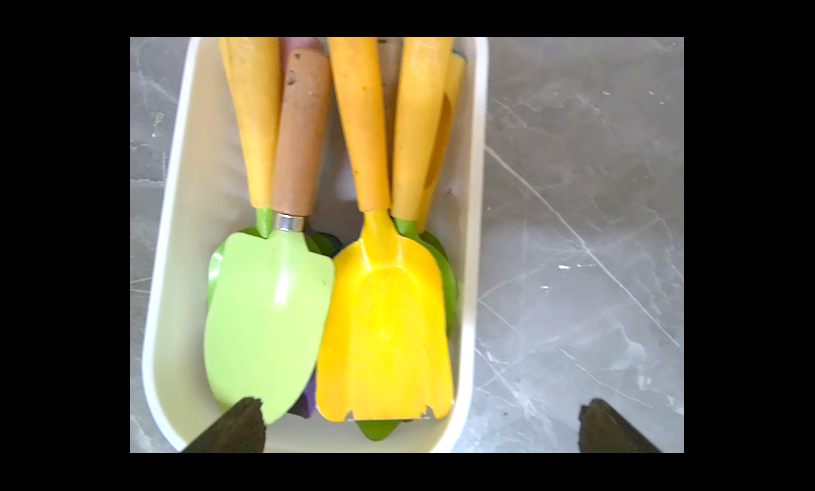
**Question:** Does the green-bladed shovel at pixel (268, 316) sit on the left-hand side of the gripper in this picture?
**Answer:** Yes

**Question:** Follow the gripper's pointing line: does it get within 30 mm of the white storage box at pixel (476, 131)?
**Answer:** No

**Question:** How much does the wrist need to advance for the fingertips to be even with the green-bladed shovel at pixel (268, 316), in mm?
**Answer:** ~85 mm

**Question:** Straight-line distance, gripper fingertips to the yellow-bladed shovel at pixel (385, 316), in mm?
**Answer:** ~88 mm

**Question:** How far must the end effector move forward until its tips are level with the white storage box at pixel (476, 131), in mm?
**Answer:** ~111 mm

